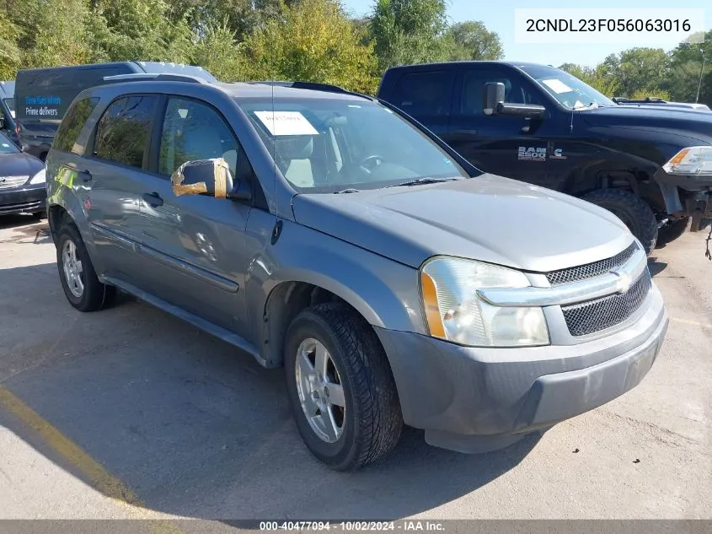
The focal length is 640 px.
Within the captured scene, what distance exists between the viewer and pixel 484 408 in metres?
2.52

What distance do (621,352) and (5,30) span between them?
24.6 metres

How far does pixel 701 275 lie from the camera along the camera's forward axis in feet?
20.9

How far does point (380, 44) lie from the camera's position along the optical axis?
28391 mm

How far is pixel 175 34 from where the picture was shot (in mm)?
23141

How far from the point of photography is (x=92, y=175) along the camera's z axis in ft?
15.9

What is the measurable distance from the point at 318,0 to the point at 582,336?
27.5 m

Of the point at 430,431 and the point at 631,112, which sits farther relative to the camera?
the point at 631,112

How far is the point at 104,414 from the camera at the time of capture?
3625 mm

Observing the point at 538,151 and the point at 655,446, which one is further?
the point at 538,151

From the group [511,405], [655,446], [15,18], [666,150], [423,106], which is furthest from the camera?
[15,18]

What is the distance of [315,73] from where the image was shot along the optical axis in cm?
1916

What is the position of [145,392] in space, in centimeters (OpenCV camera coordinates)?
(-129, 77, 391)

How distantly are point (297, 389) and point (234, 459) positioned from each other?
0.47m

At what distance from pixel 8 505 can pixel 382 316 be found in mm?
1872

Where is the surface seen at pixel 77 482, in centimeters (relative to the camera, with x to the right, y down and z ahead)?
(-131, 101, 300)

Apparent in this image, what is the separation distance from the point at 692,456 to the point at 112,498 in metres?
2.80

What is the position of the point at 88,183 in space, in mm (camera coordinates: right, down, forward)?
(-2062, -642, 4902)

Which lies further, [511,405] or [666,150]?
[666,150]

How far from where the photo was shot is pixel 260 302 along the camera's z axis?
3.29 metres

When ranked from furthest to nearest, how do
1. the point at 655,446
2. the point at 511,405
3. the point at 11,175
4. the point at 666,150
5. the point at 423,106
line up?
1. the point at 11,175
2. the point at 423,106
3. the point at 666,150
4. the point at 655,446
5. the point at 511,405

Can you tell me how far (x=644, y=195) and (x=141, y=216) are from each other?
4.58m

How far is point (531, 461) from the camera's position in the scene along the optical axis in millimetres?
3160
